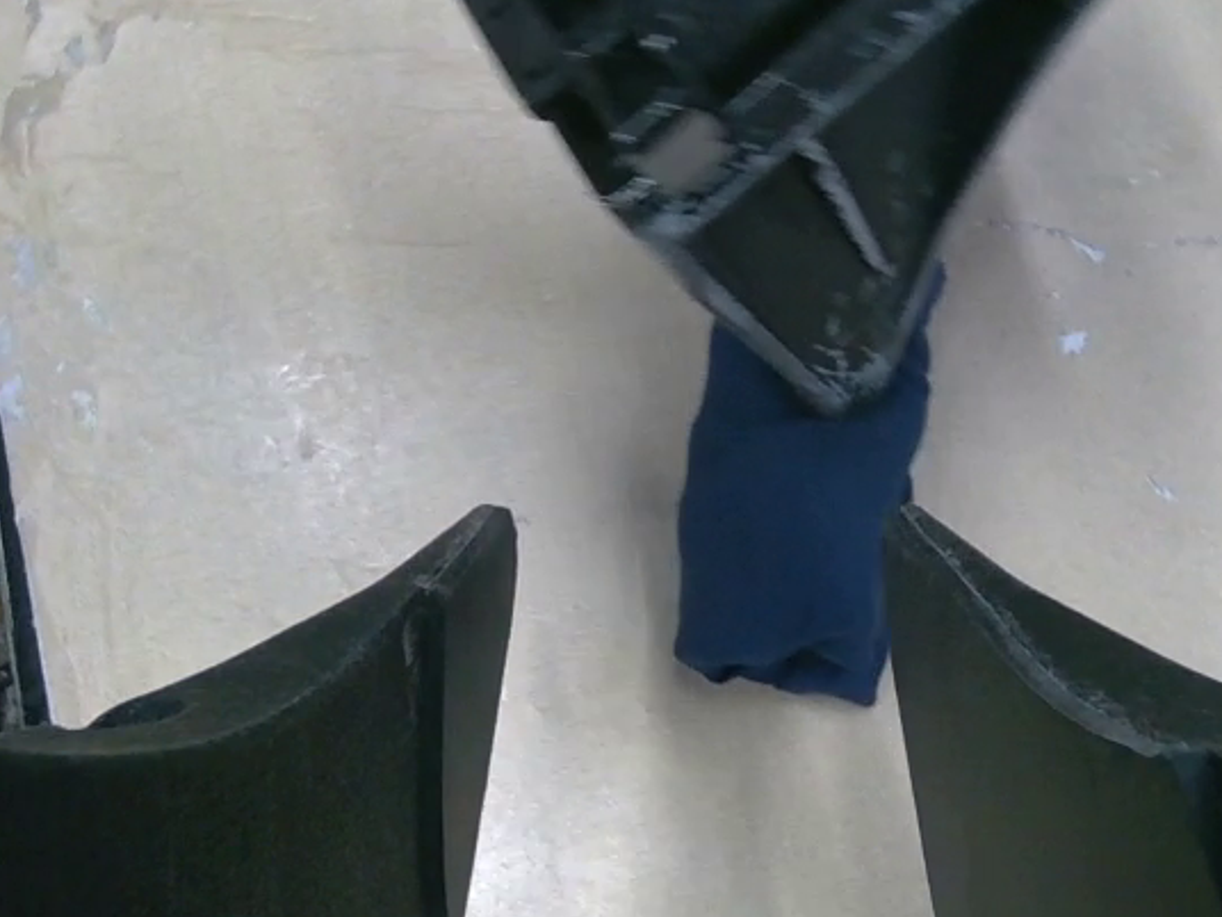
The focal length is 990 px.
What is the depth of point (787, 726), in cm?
20.4
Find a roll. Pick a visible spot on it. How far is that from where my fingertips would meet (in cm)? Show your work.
Where the fingertips would meet: pixel (698, 526), depth ≈ 15.0 cm
Roll: pixel (796, 512), depth ≈ 18.5 cm
Ahead = object depth − fingertip depth = 18.5 − 15.0 = 3.5 cm
Right of the fingertips ≈ 1.8 cm
Down from the fingertips ≈ 0.1 cm
Straight-line distance = √(ahead² + right² + down²) = √(3.5² + 1.8² + 0.1²) = 3.9 cm
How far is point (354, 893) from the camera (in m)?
0.081
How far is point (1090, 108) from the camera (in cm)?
22.8
